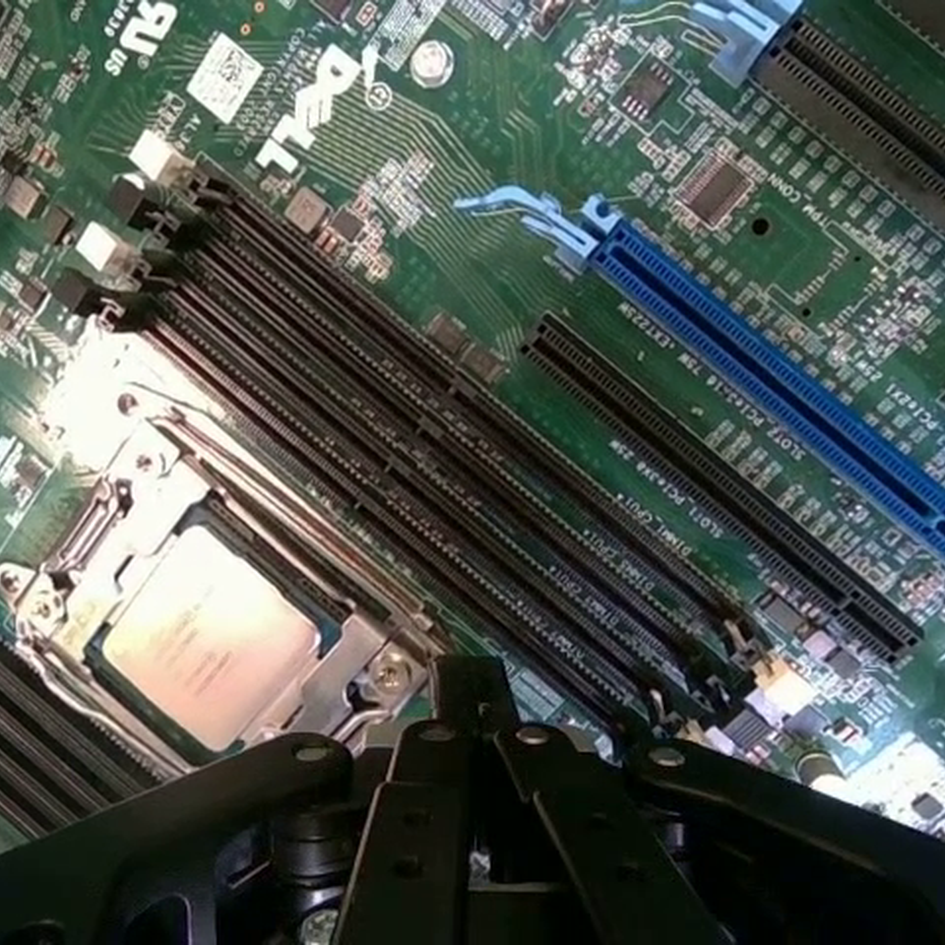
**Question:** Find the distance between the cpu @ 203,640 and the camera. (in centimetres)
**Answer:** 17.0 centimetres or so.

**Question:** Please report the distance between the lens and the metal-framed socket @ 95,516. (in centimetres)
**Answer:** Roughly 17.3 centimetres.

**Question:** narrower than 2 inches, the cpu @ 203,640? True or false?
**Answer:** True.

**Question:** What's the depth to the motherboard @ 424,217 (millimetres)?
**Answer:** I'd say 149 millimetres.

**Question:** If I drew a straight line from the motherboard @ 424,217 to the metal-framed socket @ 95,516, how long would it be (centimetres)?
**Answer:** 9.7 centimetres

